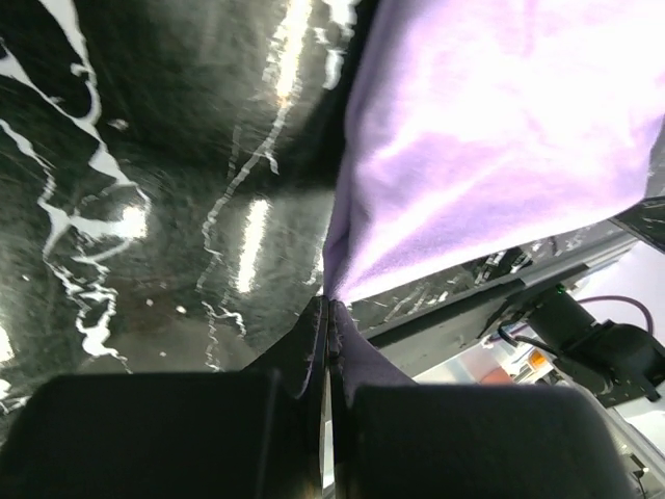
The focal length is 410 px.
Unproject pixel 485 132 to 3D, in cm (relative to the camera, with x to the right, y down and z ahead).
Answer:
(6.0, -4.7, 15.8)

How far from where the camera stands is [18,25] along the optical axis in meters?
0.074

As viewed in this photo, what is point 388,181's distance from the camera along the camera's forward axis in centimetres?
13.4

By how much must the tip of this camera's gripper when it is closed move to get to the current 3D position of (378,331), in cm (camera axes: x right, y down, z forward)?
(3.5, 3.9, 15.4)

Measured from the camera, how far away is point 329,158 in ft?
0.470

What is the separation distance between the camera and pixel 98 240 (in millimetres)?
116

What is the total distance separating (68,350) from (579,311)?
1.688 feet

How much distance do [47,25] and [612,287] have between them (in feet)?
2.872

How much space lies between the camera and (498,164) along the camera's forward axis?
173mm

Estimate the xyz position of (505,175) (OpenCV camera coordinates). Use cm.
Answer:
(7.6, -3.5, 17.9)

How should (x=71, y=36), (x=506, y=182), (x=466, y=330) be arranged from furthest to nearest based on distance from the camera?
(x=466, y=330) → (x=506, y=182) → (x=71, y=36)

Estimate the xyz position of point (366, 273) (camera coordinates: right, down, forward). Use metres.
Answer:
(0.011, 0.007, 0.143)

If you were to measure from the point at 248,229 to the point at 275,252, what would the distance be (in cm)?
2.1

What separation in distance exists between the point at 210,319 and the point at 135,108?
10.3cm

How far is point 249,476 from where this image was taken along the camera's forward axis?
0.101ft

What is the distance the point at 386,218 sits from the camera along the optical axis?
13.6cm

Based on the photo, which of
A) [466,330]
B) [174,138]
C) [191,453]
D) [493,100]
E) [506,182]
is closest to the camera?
[191,453]

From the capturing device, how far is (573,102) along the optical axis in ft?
0.601

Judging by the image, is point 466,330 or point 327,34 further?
point 466,330

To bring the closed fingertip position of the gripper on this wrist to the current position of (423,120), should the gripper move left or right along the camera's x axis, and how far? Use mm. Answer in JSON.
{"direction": "right", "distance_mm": 31}

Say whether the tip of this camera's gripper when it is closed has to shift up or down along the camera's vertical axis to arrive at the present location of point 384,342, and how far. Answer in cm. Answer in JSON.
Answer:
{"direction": "down", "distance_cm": 5.4}

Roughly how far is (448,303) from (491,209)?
18.2cm

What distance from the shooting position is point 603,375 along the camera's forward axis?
42.9 cm

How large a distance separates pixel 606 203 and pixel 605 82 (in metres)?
0.072

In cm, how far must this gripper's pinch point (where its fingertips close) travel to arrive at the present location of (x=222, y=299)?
4.9

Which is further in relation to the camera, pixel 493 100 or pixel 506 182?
pixel 506 182

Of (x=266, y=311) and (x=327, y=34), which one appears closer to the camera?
(x=327, y=34)
